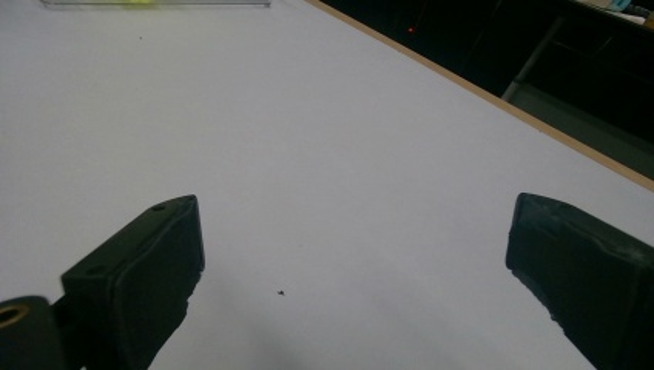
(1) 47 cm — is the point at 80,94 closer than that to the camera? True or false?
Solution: True.
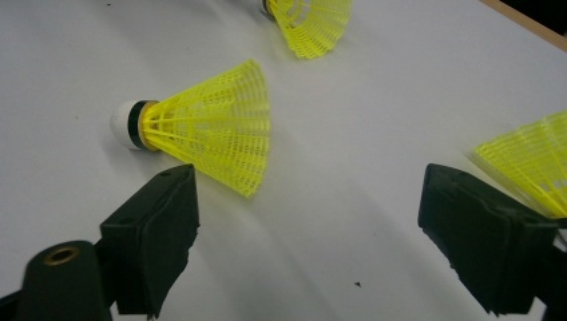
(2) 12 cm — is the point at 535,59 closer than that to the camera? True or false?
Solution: False.
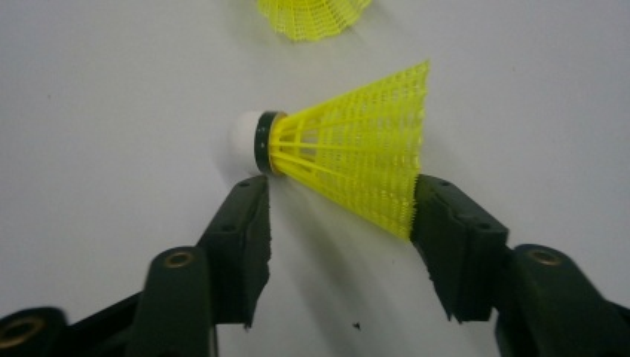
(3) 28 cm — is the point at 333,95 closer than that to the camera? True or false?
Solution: True.
